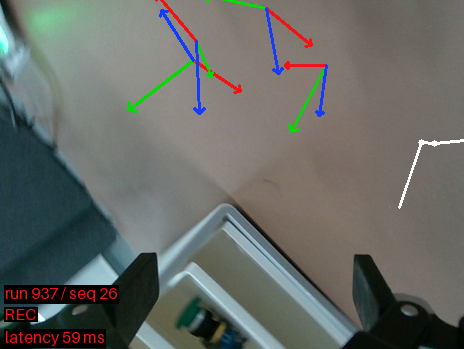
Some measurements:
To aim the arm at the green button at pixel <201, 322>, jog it 7.5 centimetres to the left and 15.5 centimetres down.
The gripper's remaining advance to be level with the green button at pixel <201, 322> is 19.7 centimetres.
